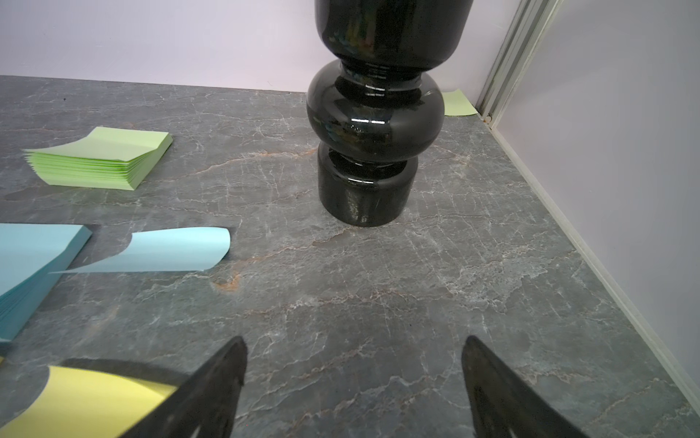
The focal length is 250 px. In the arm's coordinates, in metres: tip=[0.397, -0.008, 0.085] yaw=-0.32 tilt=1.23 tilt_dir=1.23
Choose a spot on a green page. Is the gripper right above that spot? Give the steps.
Green page: at (458, 103)
Where the gripper would land: (345, 392)
Error right in the picture ≈ 0.174 m
Error up in the picture ≈ 0.366 m
Picture right, in the arm's axes = (cos(yaw), sin(yaw)) = (cos(-0.32), sin(-0.32)) = (0.949, -0.315)
Picture up, in the arm's axes = (-sin(yaw), cos(yaw)) = (0.315, 0.949)
Move = error right · picture right + error up · picture up = 0.174 · (0.949, -0.315) + 0.366 · (0.315, 0.949) = (0.280, 0.293) m
Target = tip + move = (0.397, -0.008) + (0.280, 0.293) = (0.677, 0.285) m
Length of the move = √(0.280² + 0.293²) = 0.405 m
Lined up (within 0.02 m)? 0.405 ≥ 0.02, so no
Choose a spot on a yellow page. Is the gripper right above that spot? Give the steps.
Yellow page: at (83, 398)
Where the gripper would land: (345, 392)
Error right in the picture ≈ -0.143 m
Error up in the picture ≈ -0.005 m
Picture right, in the arm's axes = (cos(yaw), sin(yaw)) = (cos(-0.32), sin(-0.32)) = (0.949, -0.315)
Picture up, in the arm's axes = (-sin(yaw), cos(yaw)) = (0.315, 0.949)
Move = error right · picture right + error up · picture up = -0.143 · (0.949, -0.315) + (-0.005) · (0.315, 0.949) = (-0.137, 0.040) m
Target = tip + move = (0.397, -0.008) + (-0.137, 0.040) = (0.260, 0.032) m
Length of the move = √((-0.137)² + 0.040²) = 0.143 m
Lined up (within 0.02 m)? 0.143 ≥ 0.02, so no
